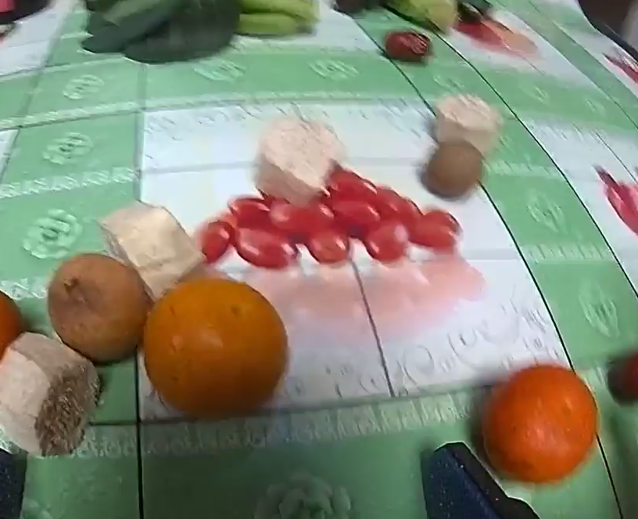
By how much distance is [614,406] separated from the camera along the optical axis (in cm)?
13.6

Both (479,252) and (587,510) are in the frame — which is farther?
(479,252)

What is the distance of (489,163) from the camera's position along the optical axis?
206 mm

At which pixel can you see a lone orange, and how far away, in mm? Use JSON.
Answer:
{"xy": [539, 424], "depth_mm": 101}

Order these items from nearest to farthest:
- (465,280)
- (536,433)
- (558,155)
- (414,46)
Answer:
(536,433)
(465,280)
(558,155)
(414,46)

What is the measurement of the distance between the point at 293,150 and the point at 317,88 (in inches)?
3.18

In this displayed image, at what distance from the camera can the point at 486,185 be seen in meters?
0.195

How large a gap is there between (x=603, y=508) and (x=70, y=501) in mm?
148

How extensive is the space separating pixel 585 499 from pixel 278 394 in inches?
3.84

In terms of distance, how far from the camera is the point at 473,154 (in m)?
0.172

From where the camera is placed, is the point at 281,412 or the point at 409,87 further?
the point at 409,87

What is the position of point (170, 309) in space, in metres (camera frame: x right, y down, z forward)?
(-0.032, 0.011, 0.099)

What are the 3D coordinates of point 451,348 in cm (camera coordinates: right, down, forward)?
(4.0, 2.5, 13.9)

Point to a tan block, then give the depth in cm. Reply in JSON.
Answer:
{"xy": [42, 394], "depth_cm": 8.8}

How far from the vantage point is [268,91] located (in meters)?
0.215

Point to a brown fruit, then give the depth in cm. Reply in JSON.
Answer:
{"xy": [99, 309], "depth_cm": 10.5}

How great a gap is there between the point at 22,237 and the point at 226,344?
0.312 ft

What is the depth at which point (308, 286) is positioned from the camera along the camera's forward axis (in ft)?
0.477

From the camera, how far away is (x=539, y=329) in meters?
0.151

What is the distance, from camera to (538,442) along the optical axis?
0.100 meters
